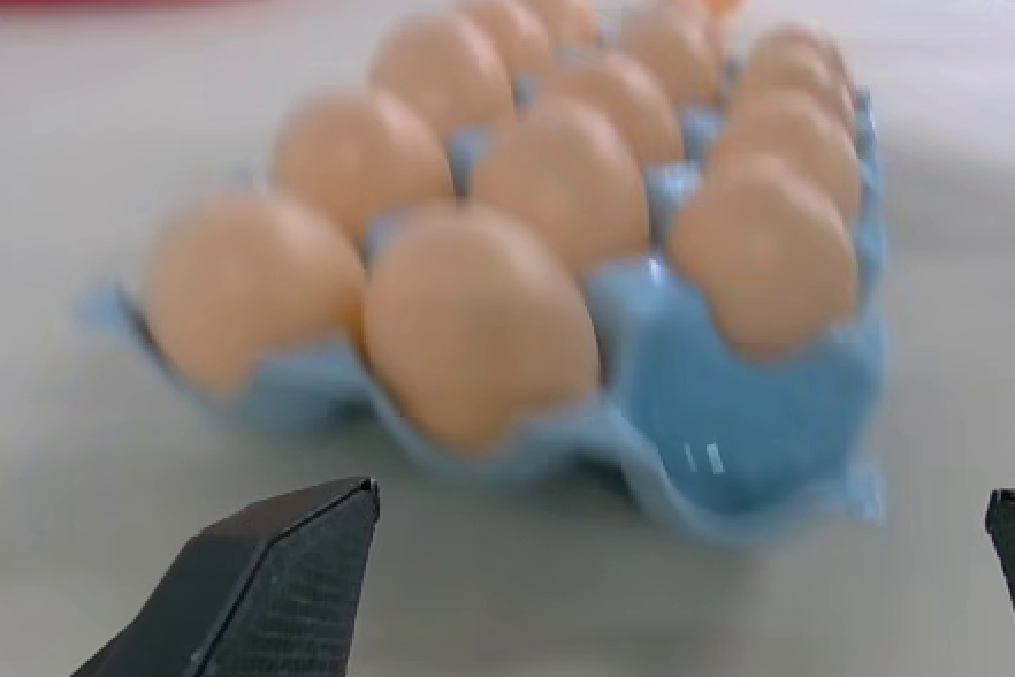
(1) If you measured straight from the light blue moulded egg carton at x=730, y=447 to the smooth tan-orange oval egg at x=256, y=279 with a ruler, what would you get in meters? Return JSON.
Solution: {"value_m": 0.078}
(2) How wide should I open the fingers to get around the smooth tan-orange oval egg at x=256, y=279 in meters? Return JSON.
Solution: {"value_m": 0.032}
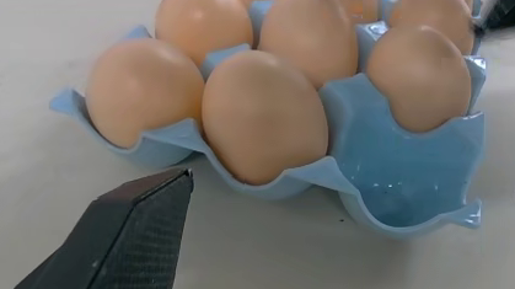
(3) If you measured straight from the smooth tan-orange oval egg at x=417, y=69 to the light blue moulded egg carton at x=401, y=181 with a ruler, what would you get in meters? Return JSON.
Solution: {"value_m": 0.035}
